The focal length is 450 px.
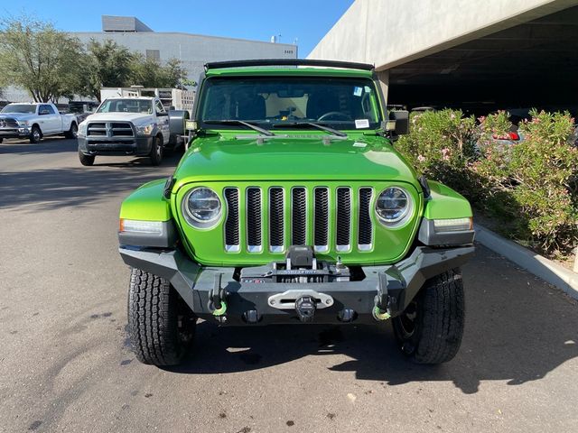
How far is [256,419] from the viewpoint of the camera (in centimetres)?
270

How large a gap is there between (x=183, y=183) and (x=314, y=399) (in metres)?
1.59

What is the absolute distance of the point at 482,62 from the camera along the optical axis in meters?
18.2

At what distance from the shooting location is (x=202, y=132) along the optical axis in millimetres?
3879

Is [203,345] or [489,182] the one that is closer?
[203,345]

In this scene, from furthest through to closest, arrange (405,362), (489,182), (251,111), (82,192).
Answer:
(82,192) → (489,182) → (251,111) → (405,362)

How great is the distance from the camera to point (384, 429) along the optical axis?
2.60 metres

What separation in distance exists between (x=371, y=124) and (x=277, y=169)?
5.04 ft

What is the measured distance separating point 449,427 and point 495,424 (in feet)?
0.92

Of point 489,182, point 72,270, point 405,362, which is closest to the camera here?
point 405,362

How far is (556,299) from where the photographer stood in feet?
14.1

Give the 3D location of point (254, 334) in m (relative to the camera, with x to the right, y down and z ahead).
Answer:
(-0.28, 0.96, 3.69)

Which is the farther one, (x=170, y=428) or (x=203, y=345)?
(x=203, y=345)

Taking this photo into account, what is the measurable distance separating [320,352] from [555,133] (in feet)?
12.2

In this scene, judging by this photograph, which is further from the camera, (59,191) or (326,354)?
(59,191)

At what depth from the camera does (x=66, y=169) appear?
12.6 metres

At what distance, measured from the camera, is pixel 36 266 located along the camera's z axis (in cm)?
515

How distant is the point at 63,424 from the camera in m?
2.62

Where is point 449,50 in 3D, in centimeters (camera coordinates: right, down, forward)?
(527, -544, 1483)

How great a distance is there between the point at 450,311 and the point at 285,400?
120cm

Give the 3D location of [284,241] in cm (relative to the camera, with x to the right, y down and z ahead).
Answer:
(-3, 15, 277)

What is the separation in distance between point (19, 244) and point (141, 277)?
13.2 feet

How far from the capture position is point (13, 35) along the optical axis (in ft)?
103
